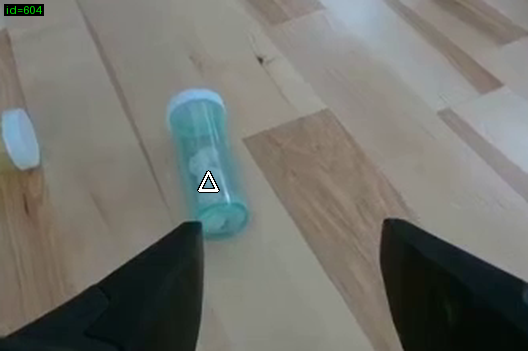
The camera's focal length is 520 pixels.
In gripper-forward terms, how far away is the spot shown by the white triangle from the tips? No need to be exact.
About 0.09 m
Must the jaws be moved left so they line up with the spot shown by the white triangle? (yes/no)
Yes
